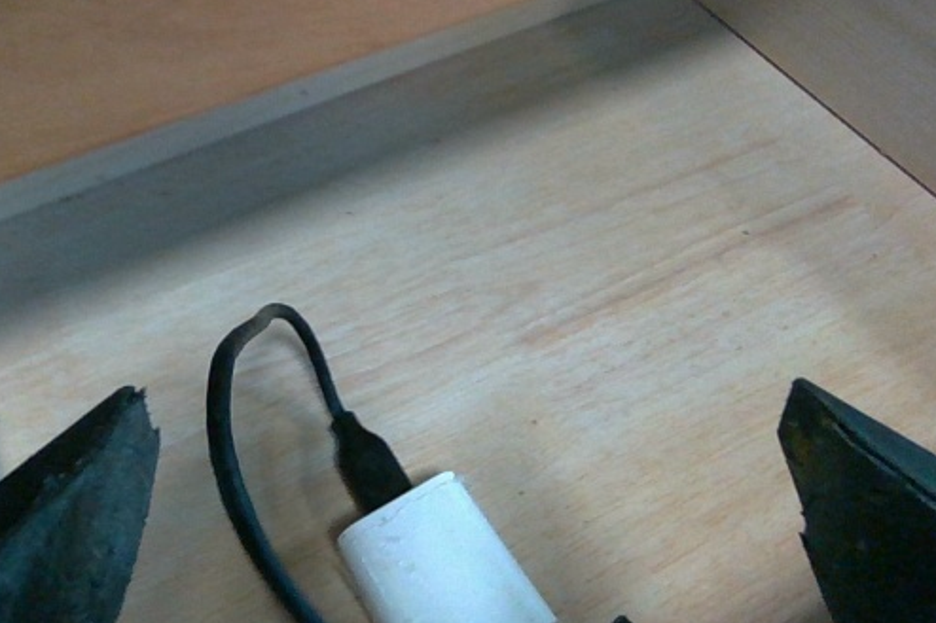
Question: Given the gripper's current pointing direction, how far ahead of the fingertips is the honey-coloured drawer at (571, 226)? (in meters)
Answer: 0.182 m

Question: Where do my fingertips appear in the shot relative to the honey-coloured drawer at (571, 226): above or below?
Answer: Below

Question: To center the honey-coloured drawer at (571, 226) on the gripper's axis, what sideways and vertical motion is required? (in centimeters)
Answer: Right 6.3 cm; down 6.1 cm

